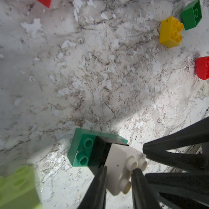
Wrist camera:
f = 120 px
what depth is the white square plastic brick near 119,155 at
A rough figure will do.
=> 9 cm
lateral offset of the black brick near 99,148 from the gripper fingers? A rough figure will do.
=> Left by 2 cm
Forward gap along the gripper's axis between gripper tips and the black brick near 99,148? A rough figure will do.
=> 2 cm
